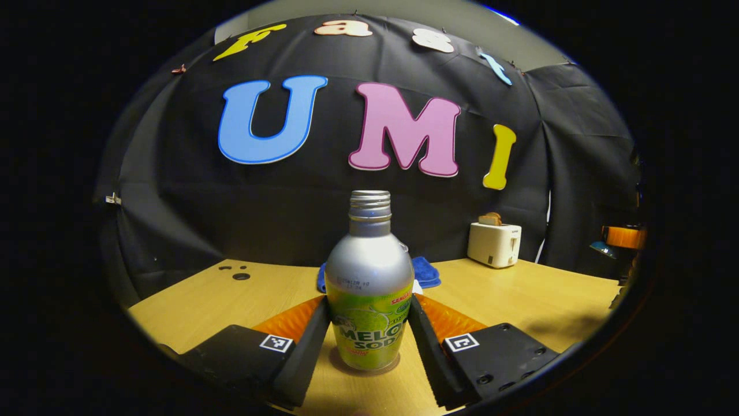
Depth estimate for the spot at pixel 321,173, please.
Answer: About 0.466 meters.
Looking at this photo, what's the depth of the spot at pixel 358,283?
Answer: The spot at pixel 358,283 sits about 0.099 meters away.
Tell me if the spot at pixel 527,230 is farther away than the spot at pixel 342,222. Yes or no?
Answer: yes
